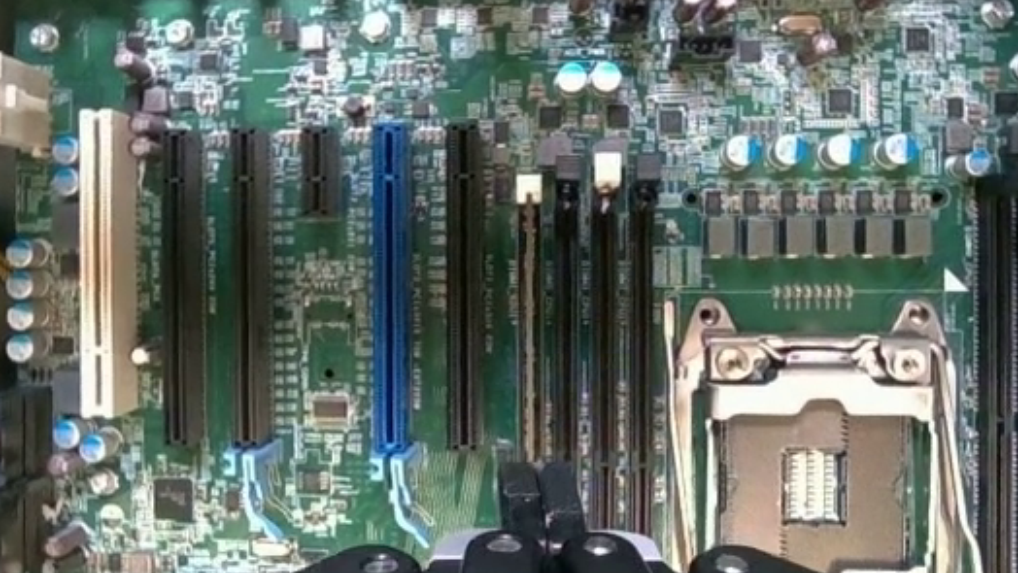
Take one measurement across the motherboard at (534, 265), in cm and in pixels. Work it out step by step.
Physical size ≈ 27.2 cm
Endpoints: (10, 285), (982, 249)
Apparent size = √((982 − 10)² + (285 − 249)²) = 973 px
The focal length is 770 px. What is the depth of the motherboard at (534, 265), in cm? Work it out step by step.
Depth = focal length × physical size / apparent size = 770 × 27.2 / 973 = 21.5 cm
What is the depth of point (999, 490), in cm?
20.3
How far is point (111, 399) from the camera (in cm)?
21.0
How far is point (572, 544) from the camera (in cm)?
11.7
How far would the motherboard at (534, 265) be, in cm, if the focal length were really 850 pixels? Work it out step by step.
Depth = focal length × physical size / apparent size = 850 × 27.2 / 973 = 23.8 cm
